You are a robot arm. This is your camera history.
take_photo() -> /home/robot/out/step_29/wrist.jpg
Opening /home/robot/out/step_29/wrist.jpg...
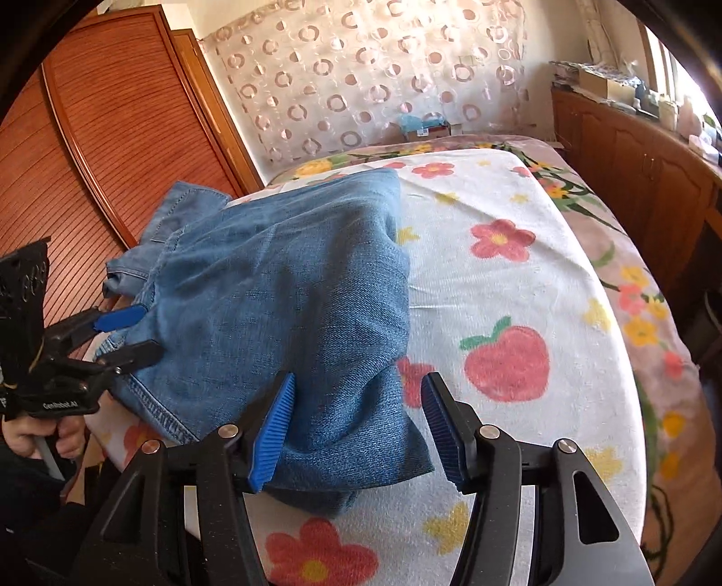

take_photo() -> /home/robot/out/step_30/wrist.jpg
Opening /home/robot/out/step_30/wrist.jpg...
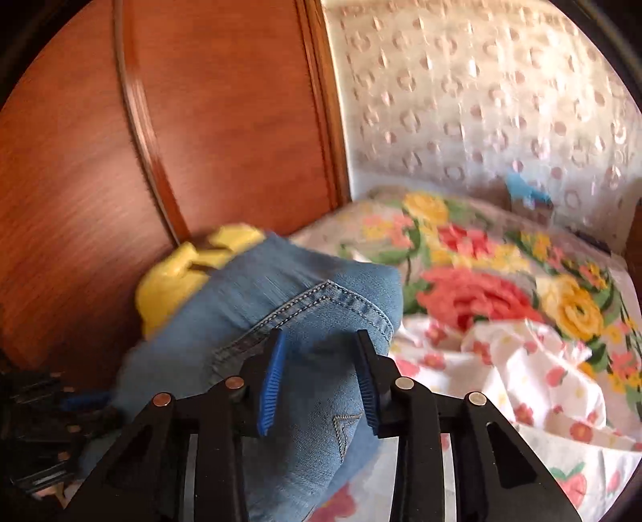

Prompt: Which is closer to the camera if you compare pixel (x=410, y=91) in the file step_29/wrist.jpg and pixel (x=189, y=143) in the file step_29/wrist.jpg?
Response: Pixel (x=189, y=143) in the file step_29/wrist.jpg.

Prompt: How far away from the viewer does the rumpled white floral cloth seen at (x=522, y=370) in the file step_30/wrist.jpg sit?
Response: 0.31 metres.

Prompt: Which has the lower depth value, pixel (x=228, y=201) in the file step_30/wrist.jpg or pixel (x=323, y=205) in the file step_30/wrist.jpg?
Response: Pixel (x=228, y=201) in the file step_30/wrist.jpg.

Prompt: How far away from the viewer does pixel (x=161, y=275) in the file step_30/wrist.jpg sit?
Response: 0.43 metres.

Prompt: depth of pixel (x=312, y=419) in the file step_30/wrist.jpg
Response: 0.09 metres.

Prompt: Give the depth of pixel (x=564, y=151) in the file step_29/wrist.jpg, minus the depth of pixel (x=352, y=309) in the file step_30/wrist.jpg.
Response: 1.17 metres.

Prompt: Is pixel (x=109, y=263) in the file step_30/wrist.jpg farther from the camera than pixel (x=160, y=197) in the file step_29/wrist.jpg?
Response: No.

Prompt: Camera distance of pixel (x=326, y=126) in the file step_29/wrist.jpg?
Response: 1.76 metres.

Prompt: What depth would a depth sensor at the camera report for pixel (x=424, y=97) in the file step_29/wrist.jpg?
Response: 1.47 metres.

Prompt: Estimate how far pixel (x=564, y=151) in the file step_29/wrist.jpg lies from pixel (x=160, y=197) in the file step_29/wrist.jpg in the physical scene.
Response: 2.30 metres.

